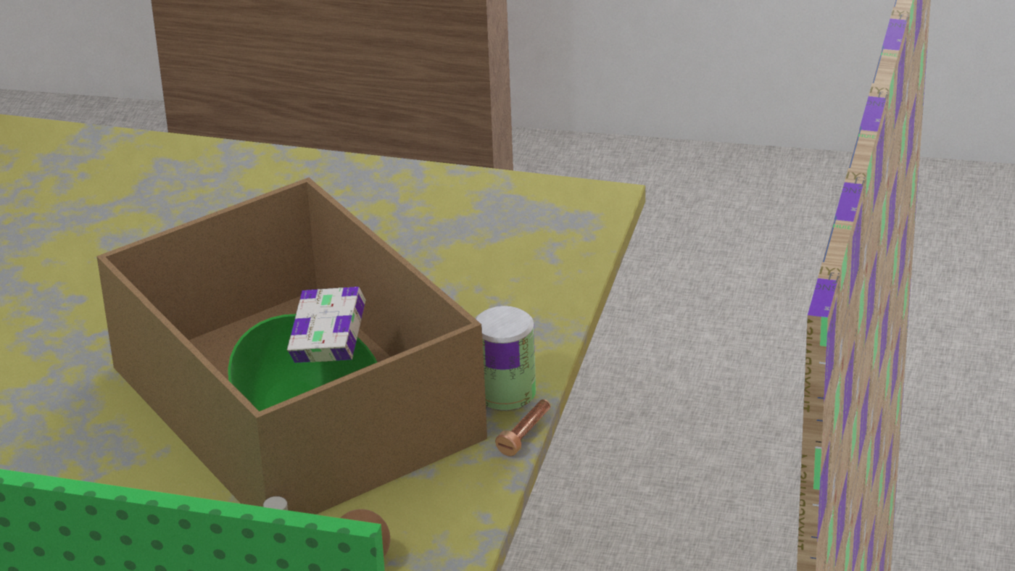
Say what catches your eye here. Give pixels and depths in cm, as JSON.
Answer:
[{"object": "bolt", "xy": [514, 437], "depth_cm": 298.4}, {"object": "can", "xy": [508, 357], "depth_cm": 302.1}]

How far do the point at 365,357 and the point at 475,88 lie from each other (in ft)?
5.84

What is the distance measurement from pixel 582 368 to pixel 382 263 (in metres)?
1.66

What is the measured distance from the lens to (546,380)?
312.0 centimetres

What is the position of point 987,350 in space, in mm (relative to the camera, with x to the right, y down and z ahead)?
(898, 122, 4716)

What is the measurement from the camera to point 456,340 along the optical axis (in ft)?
9.58

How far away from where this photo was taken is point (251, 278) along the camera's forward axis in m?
3.22

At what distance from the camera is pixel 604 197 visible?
136.17 inches

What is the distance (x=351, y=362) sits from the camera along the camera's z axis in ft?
10.08

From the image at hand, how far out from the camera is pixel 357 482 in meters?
2.94

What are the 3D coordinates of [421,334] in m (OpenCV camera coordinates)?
(-0.105, 0.060, 3.064)

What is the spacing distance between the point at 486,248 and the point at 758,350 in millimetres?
1474

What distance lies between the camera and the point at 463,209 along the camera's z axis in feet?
11.30

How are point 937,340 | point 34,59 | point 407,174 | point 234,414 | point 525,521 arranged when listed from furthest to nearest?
point 34,59 → point 937,340 → point 525,521 → point 407,174 → point 234,414

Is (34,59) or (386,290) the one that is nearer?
(386,290)

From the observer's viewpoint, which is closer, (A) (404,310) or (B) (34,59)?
(A) (404,310)

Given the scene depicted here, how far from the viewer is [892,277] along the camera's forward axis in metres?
3.16

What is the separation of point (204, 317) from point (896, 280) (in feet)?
2.90
